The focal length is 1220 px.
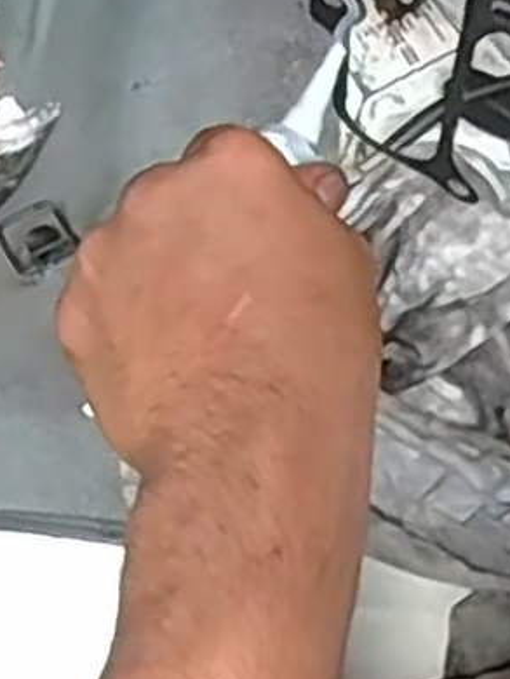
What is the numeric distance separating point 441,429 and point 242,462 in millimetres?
287

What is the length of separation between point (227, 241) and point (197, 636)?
0.099 metres

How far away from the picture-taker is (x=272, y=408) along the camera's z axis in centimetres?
30.1

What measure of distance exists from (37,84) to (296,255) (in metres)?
0.627

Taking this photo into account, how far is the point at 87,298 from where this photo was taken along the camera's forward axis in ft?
1.101

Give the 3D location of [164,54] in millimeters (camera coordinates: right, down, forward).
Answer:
(-52, -163, 682)

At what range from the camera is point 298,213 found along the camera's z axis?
323 millimetres

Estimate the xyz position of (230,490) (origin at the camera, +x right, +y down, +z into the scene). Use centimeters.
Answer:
(-0.6, 3.6, 29.7)

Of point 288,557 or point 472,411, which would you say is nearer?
point 288,557

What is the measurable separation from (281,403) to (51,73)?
2.073 feet

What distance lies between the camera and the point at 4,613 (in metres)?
0.657

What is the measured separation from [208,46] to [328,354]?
0.411m

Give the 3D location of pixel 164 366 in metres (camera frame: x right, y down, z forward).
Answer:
(-0.024, 0.007, 0.317)

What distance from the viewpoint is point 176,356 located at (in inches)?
12.40

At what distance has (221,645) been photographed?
27.8 cm

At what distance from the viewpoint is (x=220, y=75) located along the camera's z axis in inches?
26.59

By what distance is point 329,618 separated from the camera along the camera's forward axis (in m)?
0.289

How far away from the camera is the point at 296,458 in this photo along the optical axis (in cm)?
29.8
